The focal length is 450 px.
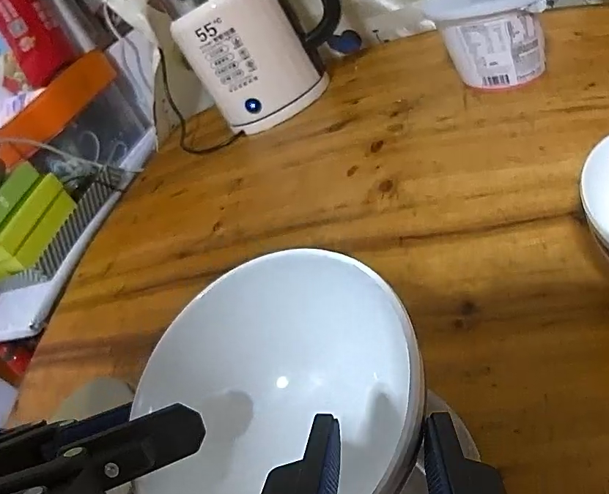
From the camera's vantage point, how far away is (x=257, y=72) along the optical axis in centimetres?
50.2

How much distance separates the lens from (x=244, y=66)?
0.495m

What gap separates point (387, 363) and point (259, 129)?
0.458 metres

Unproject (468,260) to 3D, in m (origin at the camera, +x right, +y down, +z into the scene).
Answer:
(0.098, 0.007, 0.258)

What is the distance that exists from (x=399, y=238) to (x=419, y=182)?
5.9 centimetres

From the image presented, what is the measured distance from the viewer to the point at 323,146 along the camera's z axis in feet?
1.461

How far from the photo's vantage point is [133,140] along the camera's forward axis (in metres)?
0.852

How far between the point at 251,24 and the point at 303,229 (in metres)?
0.272

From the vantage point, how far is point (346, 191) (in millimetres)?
368

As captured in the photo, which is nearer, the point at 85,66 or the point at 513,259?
the point at 513,259

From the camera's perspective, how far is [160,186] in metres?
0.602

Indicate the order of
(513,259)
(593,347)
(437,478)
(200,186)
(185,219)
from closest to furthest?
(437,478), (593,347), (513,259), (185,219), (200,186)

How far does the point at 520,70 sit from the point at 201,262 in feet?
1.108

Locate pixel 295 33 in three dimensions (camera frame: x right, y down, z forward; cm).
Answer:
(-1.9, -26.3, 51.0)

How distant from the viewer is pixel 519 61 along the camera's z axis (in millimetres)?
346

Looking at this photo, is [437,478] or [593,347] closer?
[437,478]

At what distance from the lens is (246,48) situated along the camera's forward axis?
48.3 centimetres

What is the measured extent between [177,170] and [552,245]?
502mm

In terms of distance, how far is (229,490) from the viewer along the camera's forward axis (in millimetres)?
151

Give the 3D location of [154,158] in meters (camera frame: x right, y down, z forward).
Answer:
(-0.251, -0.151, 0.713)

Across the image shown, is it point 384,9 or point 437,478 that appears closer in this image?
point 437,478

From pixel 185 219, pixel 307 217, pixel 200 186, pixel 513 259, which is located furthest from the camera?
pixel 200 186

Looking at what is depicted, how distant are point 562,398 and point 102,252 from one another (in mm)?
545
